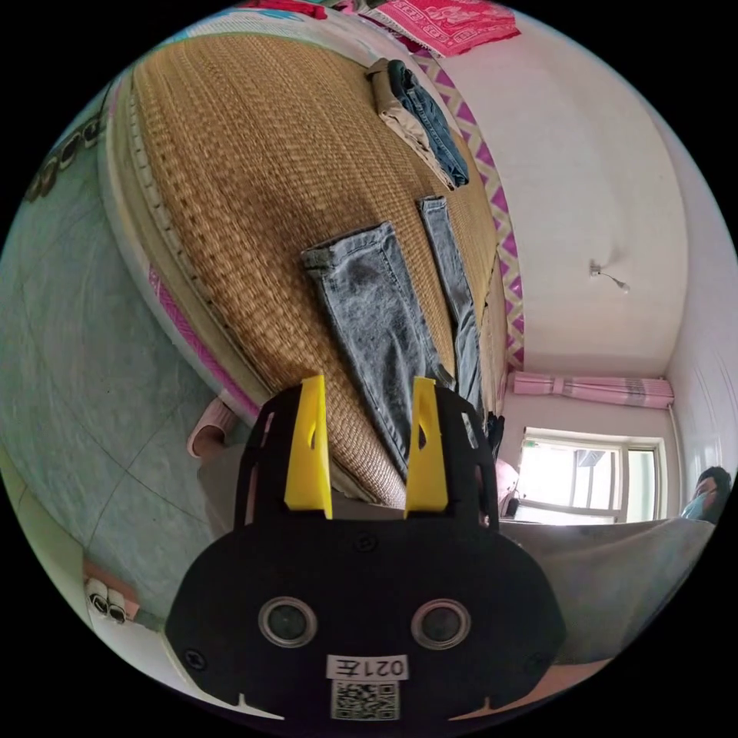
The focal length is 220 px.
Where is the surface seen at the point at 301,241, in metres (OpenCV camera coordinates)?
(-0.065, -0.124, 0.174)

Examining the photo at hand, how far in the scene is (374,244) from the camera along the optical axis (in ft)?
0.800

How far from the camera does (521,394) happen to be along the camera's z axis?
2172mm

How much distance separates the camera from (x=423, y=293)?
1.204ft

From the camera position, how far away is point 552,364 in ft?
6.740

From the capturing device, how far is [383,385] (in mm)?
280

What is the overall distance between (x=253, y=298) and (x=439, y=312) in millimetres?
373

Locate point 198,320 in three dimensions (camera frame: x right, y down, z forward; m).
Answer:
(-0.127, -0.040, 0.126)

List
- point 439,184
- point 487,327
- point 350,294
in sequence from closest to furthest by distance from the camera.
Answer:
point 350,294
point 439,184
point 487,327

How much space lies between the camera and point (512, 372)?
2393 mm

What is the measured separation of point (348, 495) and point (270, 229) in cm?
33.0

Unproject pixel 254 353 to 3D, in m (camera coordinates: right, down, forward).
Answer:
(-0.090, -0.017, 0.152)

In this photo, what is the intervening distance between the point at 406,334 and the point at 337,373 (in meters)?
0.135

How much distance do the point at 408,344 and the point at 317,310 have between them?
0.523 feet

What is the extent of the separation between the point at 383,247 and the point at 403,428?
25.4 cm

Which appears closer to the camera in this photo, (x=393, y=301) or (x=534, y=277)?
(x=393, y=301)

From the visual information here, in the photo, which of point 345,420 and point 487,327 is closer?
point 345,420

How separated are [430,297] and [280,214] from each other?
0.306 metres

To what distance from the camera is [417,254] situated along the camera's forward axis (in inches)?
13.65

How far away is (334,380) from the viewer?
214 mm

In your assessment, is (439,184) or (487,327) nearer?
(439,184)

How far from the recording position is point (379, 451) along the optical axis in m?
0.280

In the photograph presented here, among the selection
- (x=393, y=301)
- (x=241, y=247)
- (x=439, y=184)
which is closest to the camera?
(x=241, y=247)
